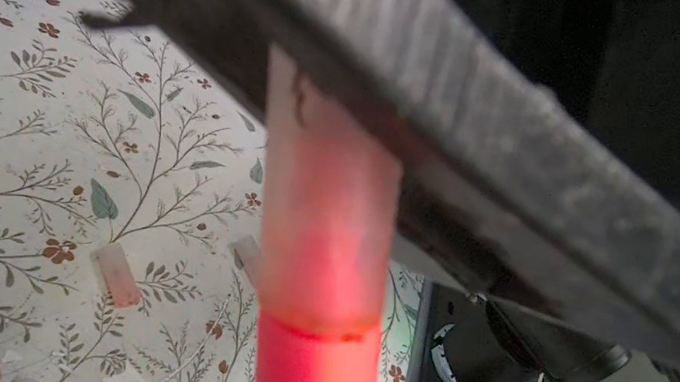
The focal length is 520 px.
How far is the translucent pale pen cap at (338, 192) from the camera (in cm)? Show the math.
True size ≈ 1.4 cm
Endpoints: (264, 189), (397, 196)
Size in the image = √((397 - 264)² + (196 - 189)²) = 133 px
Distance = focal length · true size / size in the image = 520 · 1.4 / 133 = 5.5 cm
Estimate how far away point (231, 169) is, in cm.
44.1
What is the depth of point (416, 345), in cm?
43.0
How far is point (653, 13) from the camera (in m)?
0.064
